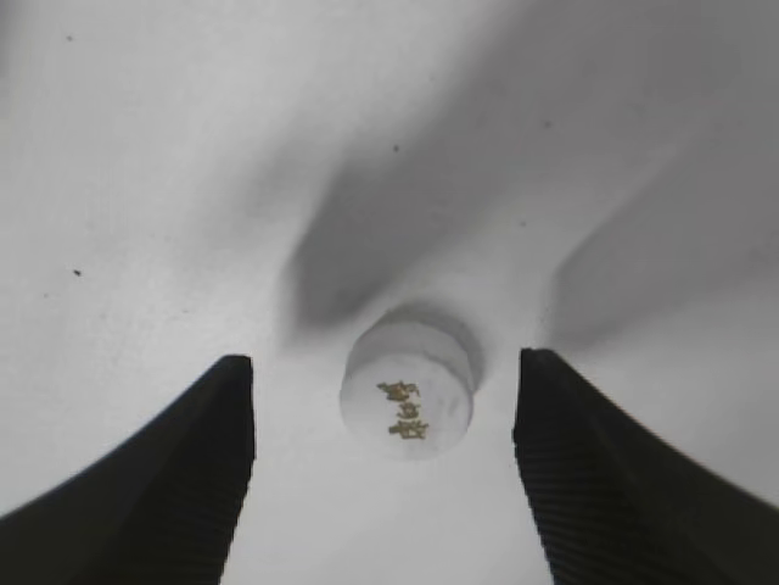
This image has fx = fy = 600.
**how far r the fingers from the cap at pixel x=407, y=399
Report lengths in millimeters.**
Looks like 4 millimeters.

